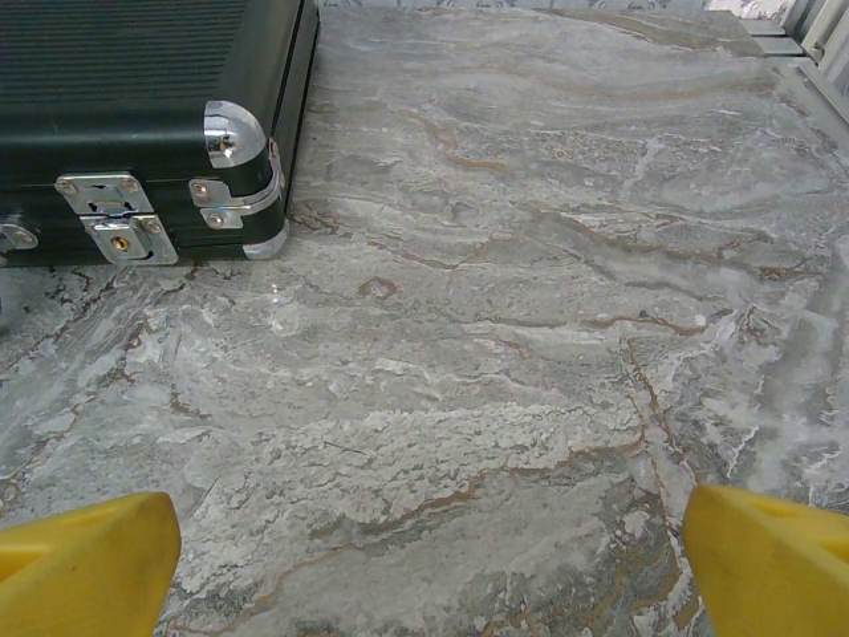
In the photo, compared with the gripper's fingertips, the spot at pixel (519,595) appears lower.
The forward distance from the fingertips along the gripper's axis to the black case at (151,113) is 108 mm.
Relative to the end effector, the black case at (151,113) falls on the left.
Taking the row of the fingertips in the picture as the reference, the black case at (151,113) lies above it.
